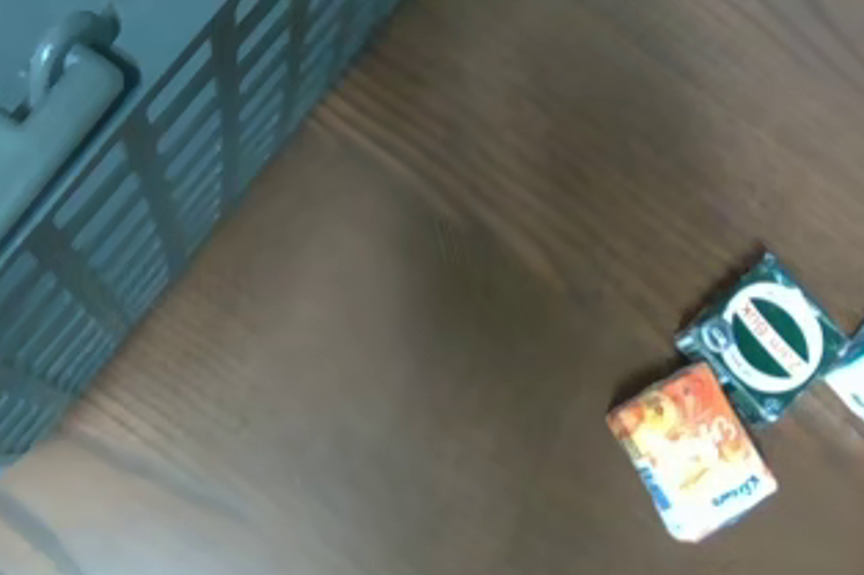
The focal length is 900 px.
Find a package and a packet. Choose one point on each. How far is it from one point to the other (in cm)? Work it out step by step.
Package: at (681, 430), depth ≈ 42.9 cm
Packet: at (766, 337), depth ≈ 44.9 cm
Gap across the image ≈ 6.7 cm
Depth gap = 44.9 - 42.9 = 2.0 cm
Distance = √(gap across the image² + depth gap²) = √(6.7² + 2.0²) = 7.0 cm
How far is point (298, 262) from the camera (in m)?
0.442
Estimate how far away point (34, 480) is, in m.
0.411
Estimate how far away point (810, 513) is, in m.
0.468
